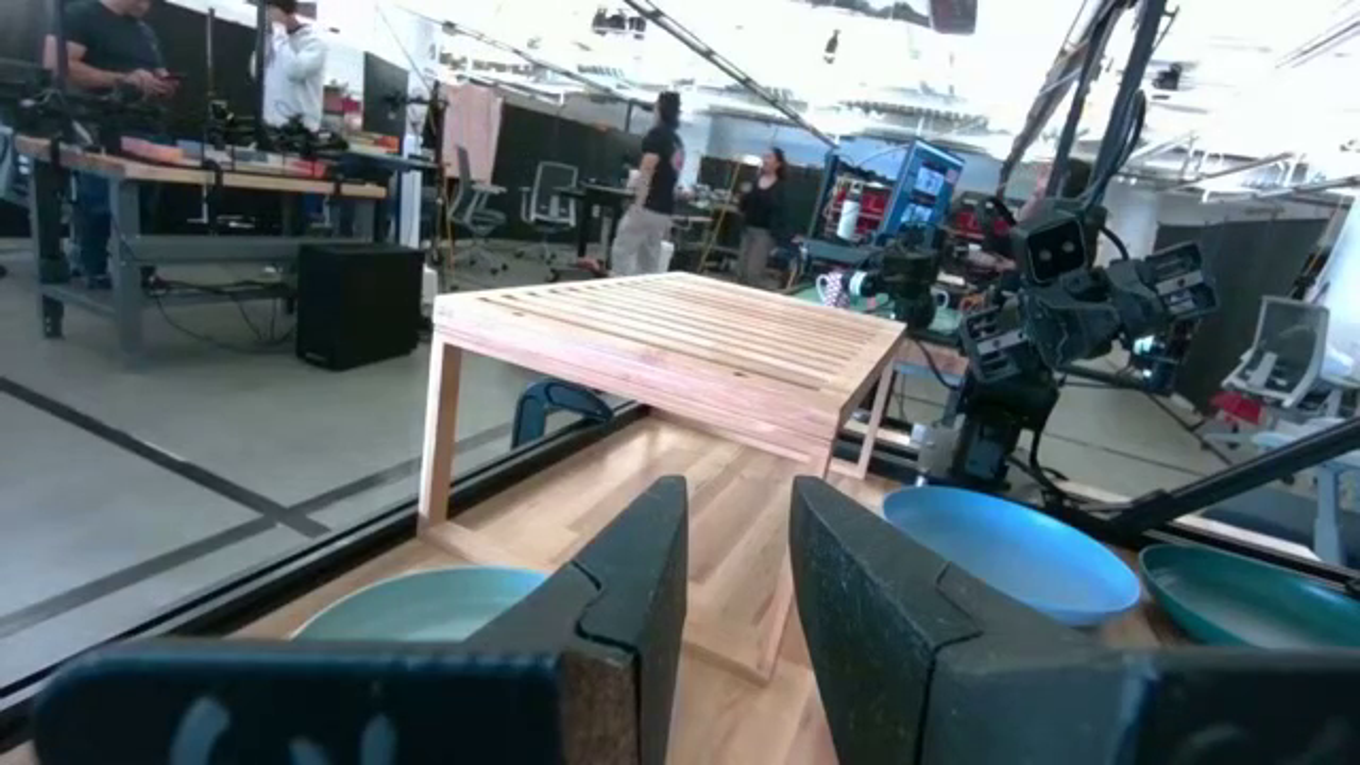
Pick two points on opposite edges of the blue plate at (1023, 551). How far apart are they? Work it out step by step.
True span ≈ 20.3 cm
Edges: (899, 491), (1130, 607)
Span in pixels = √((1130 − 899)² + (607 − 491)²) = 258 px
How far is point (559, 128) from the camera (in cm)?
487.2
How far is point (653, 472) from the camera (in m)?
0.655
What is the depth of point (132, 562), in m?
1.729
